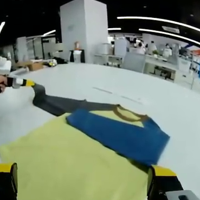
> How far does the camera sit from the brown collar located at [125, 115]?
Approximately 15.6 inches
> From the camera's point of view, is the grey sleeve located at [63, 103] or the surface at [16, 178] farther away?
The grey sleeve located at [63, 103]
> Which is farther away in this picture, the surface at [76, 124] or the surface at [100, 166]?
The surface at [76, 124]
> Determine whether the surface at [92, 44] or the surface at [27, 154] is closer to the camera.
The surface at [27, 154]
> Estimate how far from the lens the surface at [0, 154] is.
Approximately 7.9 inches
